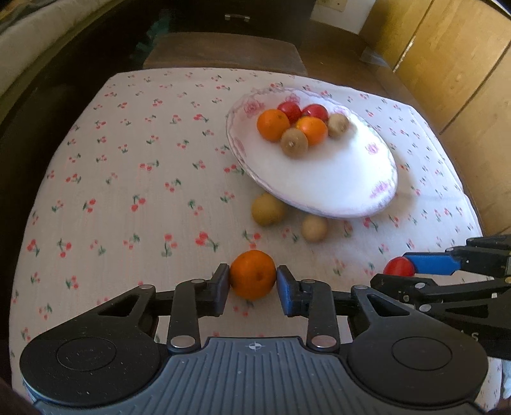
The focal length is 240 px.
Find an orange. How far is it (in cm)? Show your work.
Location: (253, 275)
Edge pixels: (245, 252), (260, 298)
Size in pixels = √((260 - 245)² + (298 - 252)²) = 48 px
Actual size ≈ 3.1 cm
Depth = focal length × actual size / size in pixels = 240 × 3.1 / 48 = 15.5 cm
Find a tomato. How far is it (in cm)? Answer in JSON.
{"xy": [399, 266], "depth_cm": 16.7}
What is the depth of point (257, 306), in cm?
16.7
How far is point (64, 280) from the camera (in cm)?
13.8
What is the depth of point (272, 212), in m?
0.19
